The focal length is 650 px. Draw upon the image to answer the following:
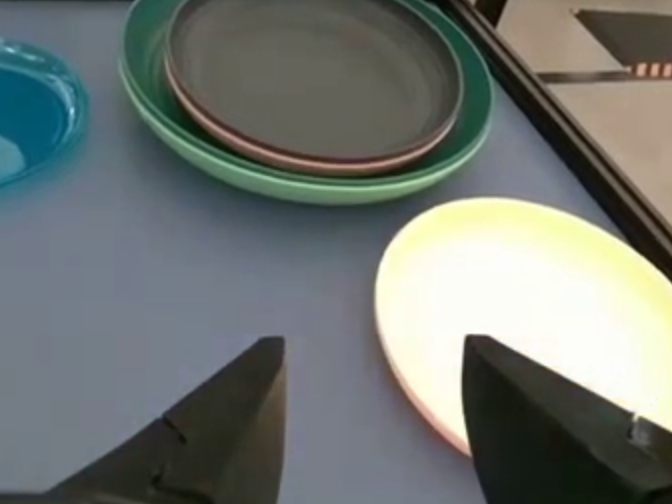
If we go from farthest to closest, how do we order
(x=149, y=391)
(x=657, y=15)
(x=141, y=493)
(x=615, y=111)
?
(x=657, y=15) → (x=615, y=111) → (x=149, y=391) → (x=141, y=493)

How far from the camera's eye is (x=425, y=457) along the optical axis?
0.299m

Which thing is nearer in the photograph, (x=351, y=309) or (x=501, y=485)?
(x=501, y=485)

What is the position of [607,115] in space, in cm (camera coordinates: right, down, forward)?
(94.7, -48.1, 232.7)

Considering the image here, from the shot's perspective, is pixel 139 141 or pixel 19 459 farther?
pixel 139 141

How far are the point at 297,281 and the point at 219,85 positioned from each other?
13.9 cm

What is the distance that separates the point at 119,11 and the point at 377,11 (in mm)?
206

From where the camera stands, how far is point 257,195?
1.297 ft

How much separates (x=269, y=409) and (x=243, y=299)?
258mm

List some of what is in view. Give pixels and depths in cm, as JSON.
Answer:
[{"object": "cream plate", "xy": [545, 319], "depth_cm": 37.0}]

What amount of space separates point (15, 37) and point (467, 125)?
1.077 ft

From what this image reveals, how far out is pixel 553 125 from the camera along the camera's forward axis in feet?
1.611

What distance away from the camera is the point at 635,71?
8.406 ft

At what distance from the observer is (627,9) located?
300.0 centimetres

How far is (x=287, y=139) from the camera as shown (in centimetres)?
38.7

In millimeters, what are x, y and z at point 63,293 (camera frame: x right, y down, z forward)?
(-137, 20, 319)

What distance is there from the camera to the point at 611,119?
7.583 feet

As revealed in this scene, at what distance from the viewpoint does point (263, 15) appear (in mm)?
468
